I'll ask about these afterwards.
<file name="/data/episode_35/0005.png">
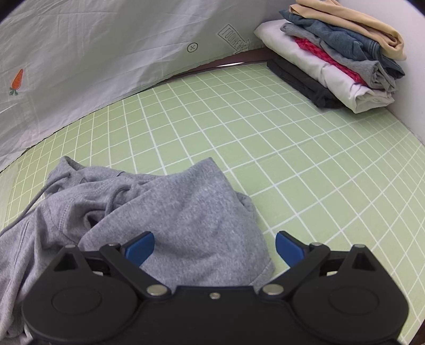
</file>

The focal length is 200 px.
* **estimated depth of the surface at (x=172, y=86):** 41 cm
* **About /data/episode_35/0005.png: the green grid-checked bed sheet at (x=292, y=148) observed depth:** 27 cm
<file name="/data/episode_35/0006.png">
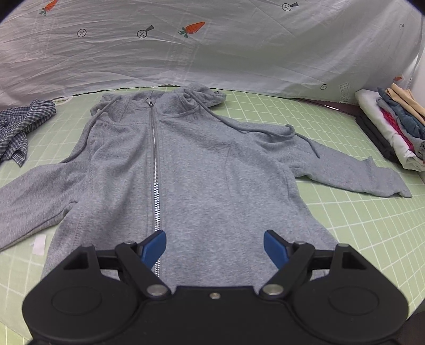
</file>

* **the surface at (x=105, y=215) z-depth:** 16 cm
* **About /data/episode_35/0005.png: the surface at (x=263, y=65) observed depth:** 48 cm
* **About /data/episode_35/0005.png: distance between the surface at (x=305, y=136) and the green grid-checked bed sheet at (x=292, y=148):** 4 cm
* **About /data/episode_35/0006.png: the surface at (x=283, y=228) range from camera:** 21 cm
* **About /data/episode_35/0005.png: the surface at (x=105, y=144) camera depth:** 30 cm
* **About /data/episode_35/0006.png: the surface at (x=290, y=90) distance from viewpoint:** 55 cm
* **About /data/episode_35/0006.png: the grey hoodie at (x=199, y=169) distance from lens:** 27 cm
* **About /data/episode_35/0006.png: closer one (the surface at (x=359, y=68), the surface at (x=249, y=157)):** the surface at (x=249, y=157)
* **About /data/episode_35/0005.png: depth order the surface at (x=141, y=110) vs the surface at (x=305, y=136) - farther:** the surface at (x=141, y=110)
